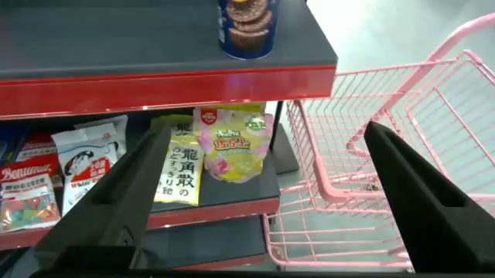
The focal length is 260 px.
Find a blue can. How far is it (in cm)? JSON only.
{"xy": [248, 16], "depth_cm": 24.5}
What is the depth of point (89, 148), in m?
0.627
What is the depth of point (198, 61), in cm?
27.7
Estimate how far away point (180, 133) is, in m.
0.705
